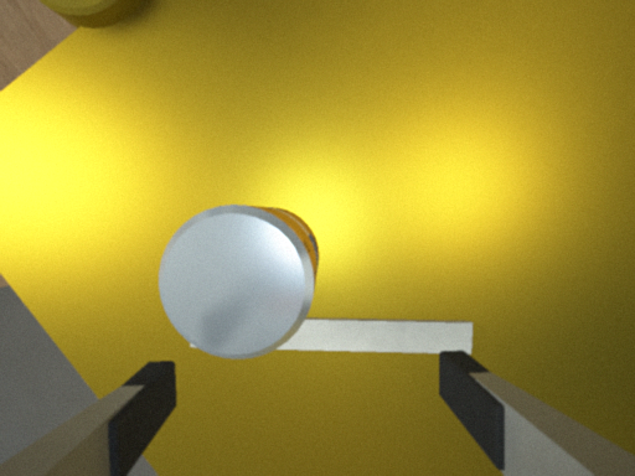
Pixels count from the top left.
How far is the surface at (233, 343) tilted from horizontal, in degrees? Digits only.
0

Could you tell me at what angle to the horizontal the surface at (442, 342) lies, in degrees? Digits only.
0

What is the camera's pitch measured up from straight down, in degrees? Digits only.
5

